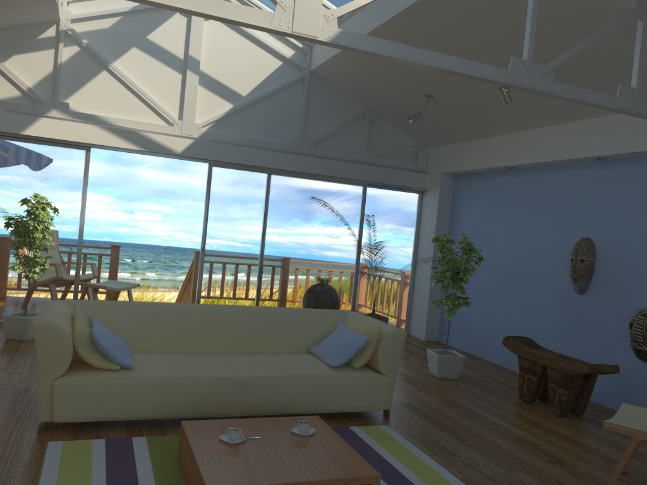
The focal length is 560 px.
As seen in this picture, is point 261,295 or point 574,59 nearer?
point 574,59

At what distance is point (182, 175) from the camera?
1282cm

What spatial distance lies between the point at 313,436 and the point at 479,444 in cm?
133

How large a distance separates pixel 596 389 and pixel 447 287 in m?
1.59

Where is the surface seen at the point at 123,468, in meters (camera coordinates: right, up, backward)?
(-1.01, -1.14, -2.84)

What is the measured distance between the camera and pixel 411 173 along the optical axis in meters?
7.46

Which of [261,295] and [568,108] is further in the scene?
[261,295]

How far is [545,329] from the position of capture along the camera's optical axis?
18.6 ft

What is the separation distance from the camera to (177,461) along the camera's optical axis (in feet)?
9.76

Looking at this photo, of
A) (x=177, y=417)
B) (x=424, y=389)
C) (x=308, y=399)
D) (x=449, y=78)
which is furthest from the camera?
(x=449, y=78)

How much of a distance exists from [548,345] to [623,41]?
9.71 ft

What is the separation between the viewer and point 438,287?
7.36m

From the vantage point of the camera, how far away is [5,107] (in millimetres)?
5718

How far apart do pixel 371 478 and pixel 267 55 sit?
543 cm

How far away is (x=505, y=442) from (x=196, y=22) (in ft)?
17.6

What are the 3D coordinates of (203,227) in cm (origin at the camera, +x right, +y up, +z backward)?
(-140, 18, -652)

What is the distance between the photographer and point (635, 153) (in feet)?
15.4

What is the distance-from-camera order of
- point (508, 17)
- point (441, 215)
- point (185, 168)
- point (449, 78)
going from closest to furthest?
1. point (508, 17)
2. point (449, 78)
3. point (441, 215)
4. point (185, 168)

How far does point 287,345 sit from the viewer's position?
4.35 meters

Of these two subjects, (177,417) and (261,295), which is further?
(261,295)

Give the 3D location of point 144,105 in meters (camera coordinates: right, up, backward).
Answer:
(-2.00, 1.53, -6.26)

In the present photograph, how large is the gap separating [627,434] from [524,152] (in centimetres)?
357

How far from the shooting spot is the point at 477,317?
6662mm
